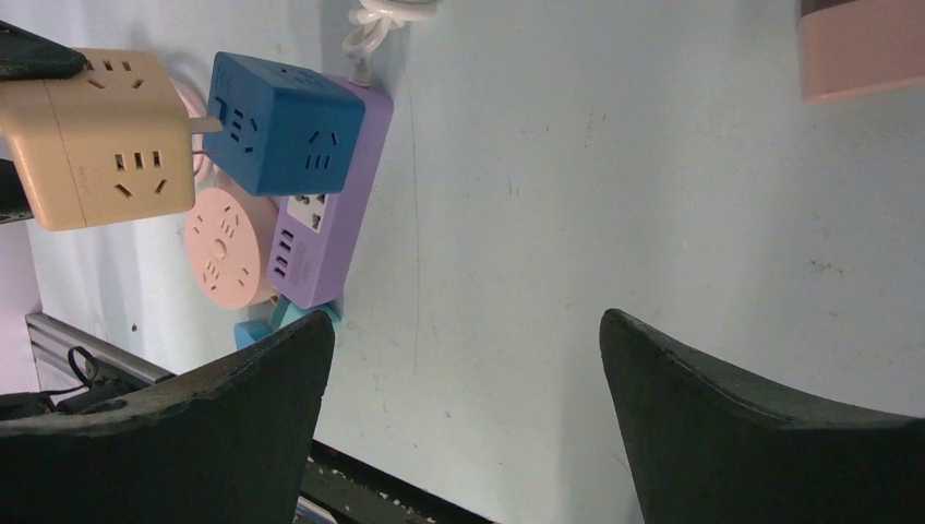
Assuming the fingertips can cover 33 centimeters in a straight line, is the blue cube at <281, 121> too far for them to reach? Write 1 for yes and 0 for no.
0

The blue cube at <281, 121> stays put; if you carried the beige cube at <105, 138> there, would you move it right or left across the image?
right

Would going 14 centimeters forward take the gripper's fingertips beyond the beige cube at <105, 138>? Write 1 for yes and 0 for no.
1

